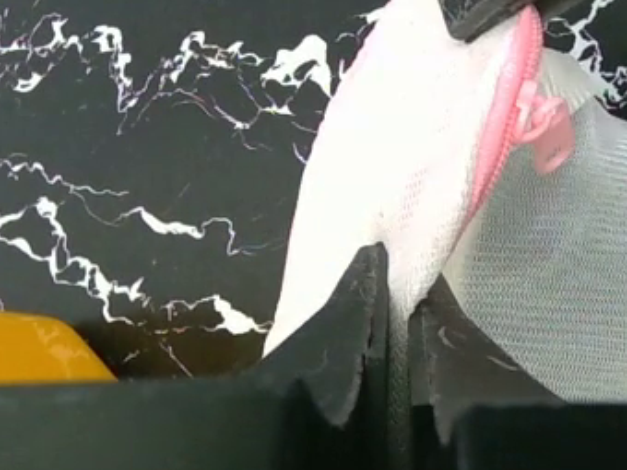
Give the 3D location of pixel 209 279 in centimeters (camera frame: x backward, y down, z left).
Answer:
(-36.5, 2.1, 5.0)

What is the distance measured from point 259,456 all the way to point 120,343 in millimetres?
375

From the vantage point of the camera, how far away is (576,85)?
167 mm

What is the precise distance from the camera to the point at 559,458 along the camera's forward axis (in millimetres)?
35

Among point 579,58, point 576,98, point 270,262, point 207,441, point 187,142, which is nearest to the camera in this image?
point 207,441

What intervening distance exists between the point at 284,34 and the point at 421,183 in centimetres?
23.9

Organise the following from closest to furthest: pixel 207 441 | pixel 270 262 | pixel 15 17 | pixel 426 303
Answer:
pixel 207 441 < pixel 426 303 < pixel 270 262 < pixel 15 17

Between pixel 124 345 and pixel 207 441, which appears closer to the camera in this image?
pixel 207 441

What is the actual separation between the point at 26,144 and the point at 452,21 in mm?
398

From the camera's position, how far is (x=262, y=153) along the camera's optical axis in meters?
0.354

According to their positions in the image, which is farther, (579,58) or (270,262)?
(270,262)

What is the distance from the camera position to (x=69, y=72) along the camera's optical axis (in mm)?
454

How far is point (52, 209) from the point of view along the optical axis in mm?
446

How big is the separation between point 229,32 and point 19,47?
0.610ft

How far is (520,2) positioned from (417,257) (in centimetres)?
4.6

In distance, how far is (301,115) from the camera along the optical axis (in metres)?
0.342

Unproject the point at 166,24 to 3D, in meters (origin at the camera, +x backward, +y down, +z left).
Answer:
(-0.407, -0.117, 0.081)

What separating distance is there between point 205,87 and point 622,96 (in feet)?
0.710

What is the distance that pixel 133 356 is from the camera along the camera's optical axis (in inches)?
15.35

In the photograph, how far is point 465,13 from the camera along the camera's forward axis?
12.3 cm

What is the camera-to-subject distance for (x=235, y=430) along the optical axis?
3.8cm

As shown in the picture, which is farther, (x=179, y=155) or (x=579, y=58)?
(x=179, y=155)

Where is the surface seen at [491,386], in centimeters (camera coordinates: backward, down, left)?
(-7.9, 1.7, -2.0)
